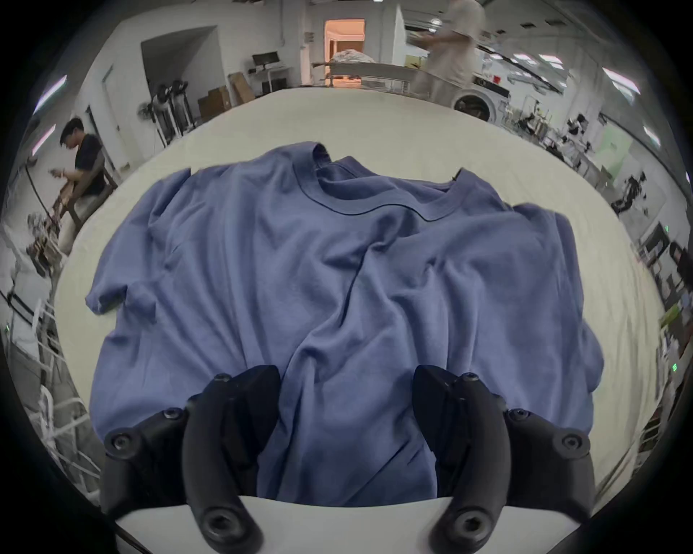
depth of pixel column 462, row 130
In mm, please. 382
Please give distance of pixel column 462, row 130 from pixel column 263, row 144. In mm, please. 474
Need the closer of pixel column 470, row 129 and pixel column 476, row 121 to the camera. pixel column 470, row 129
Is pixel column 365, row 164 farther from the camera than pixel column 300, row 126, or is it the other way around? pixel column 300, row 126
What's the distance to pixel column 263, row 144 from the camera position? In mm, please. 264
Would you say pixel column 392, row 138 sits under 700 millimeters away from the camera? yes
